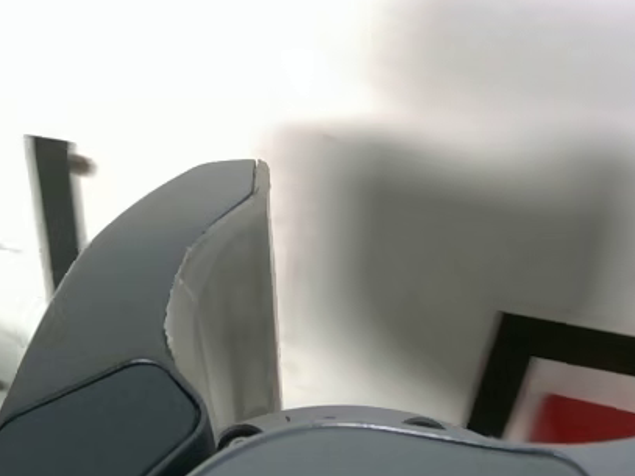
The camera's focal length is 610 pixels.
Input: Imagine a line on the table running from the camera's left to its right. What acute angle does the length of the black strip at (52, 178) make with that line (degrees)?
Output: 85
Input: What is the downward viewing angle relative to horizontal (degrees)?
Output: 60
